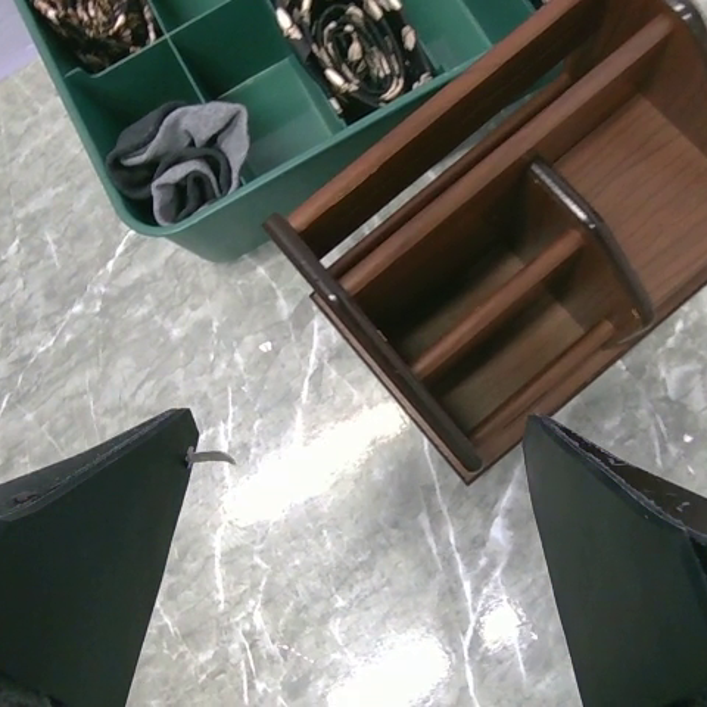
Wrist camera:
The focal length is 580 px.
Prompt: For alignment with the dark brown organiser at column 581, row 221, is a rightward move of the end effector required? True or false?
Response: True

Prompt: Along the approach direction, how far must the gripper still advance to reach the dark brown organiser? Give it in metres.
Response: 0.115

Prompt: What's the approach-axis offset to the green divided tray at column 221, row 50 from the fingertips? Give it in metres.
Response: 0.287

Prompt: How far left or right should I steer the arm to line up with the grey cloth at column 178, row 158? Give it in metres. Positive means right.
Response: -0.103

Prompt: How far must I translate sideways so my jaws align with the green divided tray? Give it in metres. Positive means right.
Response: -0.096

Prompt: Would the grey cloth at column 178, row 158 remain out ahead of the end effector after it moves 0.1 m forward? True or false?
Response: True

